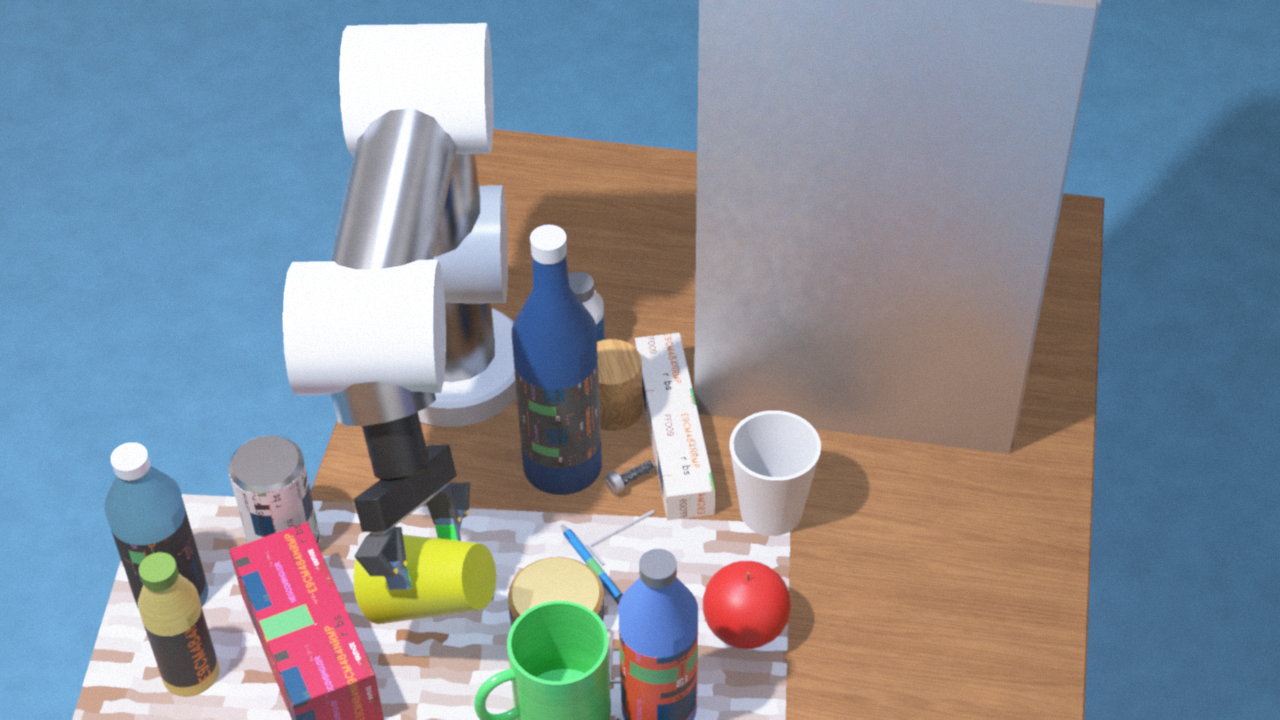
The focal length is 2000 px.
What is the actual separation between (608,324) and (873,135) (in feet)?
1.535

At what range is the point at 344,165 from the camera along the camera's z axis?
331.4 centimetres

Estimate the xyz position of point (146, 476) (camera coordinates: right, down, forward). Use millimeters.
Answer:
(-415, 98, 1682)

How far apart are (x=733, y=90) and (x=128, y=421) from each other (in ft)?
5.139

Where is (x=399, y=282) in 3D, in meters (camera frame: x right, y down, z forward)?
(-0.192, -0.062, 1.598)

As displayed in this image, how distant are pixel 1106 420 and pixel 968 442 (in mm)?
1070

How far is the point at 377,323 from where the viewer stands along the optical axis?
62.34 inches

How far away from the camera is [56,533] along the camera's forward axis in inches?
110.31

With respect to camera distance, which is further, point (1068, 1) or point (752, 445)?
point (752, 445)

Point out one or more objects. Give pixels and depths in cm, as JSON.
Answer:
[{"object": "cup", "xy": [775, 457], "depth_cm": 186.1}, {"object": "bottle", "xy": [658, 643], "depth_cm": 160.2}]

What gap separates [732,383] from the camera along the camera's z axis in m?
1.914

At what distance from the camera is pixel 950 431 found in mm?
1908

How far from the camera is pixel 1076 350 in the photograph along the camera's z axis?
2.006m

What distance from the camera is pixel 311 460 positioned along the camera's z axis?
288.6 cm

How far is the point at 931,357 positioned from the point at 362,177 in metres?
0.553

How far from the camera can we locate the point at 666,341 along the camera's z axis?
1970 millimetres

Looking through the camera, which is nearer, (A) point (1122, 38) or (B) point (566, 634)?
(B) point (566, 634)

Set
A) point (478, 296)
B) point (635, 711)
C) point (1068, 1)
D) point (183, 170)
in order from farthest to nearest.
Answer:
point (183, 170), point (478, 296), point (635, 711), point (1068, 1)
